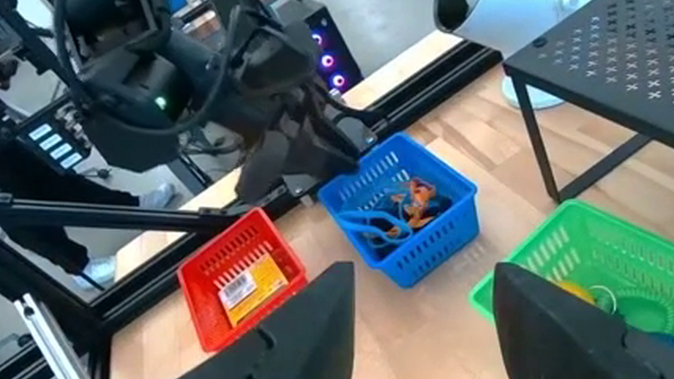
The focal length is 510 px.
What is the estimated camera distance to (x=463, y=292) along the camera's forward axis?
1.412 ft

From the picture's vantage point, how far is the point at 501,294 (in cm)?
10.0

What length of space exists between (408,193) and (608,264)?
0.647 feet

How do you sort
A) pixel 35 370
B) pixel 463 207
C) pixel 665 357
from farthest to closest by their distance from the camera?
1. pixel 35 370
2. pixel 463 207
3. pixel 665 357

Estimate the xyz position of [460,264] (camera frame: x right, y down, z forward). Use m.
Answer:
(0.112, 0.068, 0.455)

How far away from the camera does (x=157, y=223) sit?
612mm

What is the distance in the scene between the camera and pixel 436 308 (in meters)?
0.43

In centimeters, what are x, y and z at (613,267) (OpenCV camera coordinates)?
(20.7, 5.8, 36.4)

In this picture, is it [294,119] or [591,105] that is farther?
[294,119]

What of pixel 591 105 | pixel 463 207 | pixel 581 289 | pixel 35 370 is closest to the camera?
pixel 591 105

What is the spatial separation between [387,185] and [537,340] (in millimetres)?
486

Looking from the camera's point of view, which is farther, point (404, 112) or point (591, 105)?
point (404, 112)

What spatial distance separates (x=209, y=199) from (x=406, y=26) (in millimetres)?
2379

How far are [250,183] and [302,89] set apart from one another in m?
0.12

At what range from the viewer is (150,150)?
37.7 cm

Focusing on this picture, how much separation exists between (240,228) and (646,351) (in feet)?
1.78

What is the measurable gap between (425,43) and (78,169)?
1.78 metres

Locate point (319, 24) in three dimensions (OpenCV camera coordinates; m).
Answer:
(-0.075, -0.787, 2.477)

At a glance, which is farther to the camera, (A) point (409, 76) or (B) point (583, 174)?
(A) point (409, 76)

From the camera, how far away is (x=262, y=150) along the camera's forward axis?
39.8 centimetres

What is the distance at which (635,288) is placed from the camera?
1.133 feet

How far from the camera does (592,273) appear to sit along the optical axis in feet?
1.23

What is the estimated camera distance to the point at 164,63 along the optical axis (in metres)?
0.39
